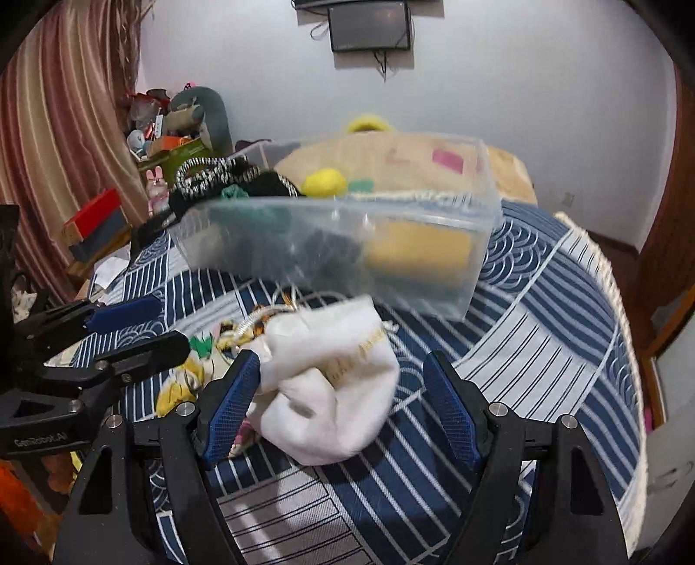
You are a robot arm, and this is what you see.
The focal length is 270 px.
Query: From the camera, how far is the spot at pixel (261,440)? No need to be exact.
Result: 12 centimetres
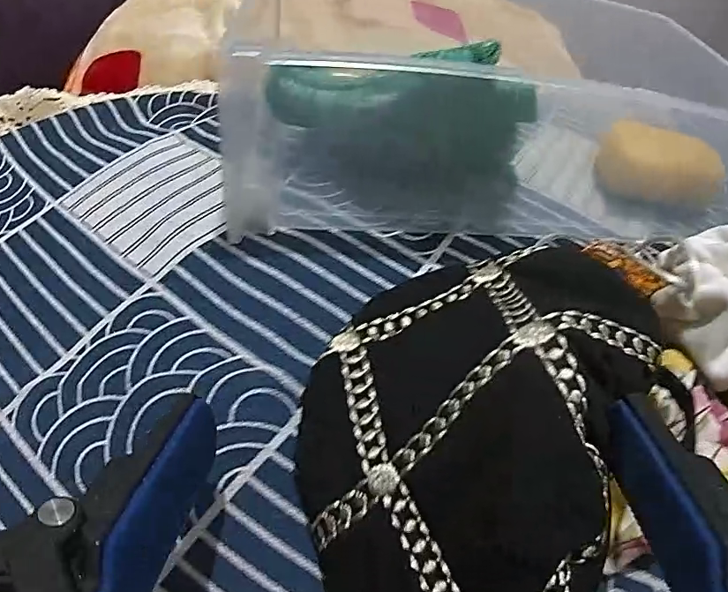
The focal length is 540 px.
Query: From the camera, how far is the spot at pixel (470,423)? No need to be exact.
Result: 11 centimetres
